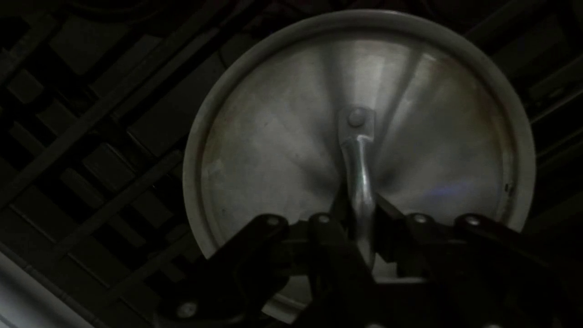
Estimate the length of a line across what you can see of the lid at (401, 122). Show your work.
Actual size ~ 17.5 cm
Edges: (188, 141), (523, 112)
Apparent size = sqrt((523 - 188)**2 + (141 - 112)**2) = 336 px
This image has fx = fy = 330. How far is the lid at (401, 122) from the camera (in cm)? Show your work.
Depth = focal length * actual size / apparent size = 330 * 17.5 / 336 = 17.2 cm
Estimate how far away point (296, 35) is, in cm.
16.9
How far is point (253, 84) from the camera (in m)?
0.180
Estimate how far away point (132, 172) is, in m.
0.226
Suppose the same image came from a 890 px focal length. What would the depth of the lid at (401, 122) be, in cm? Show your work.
Depth = focal length * actual size / apparent size = 890 * 17.5 / 336 = 46.4 cm
